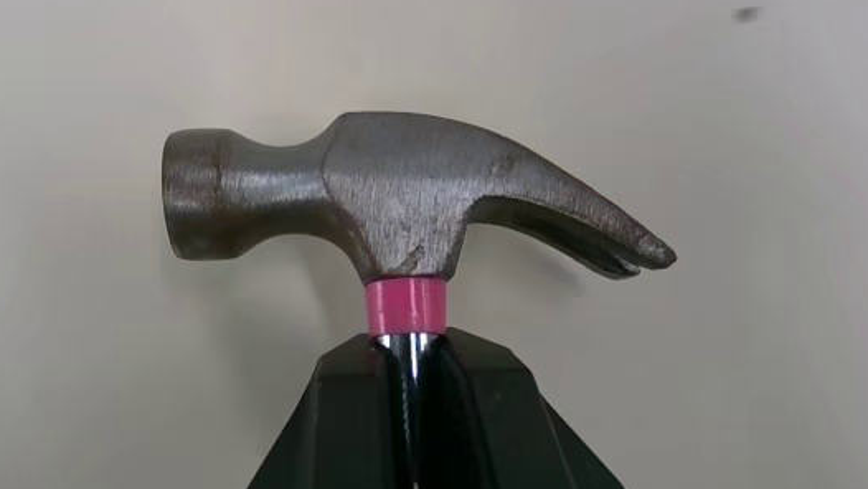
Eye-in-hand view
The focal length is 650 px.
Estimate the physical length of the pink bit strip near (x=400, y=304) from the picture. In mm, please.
11 millimetres
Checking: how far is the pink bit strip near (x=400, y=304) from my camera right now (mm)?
92 millimetres
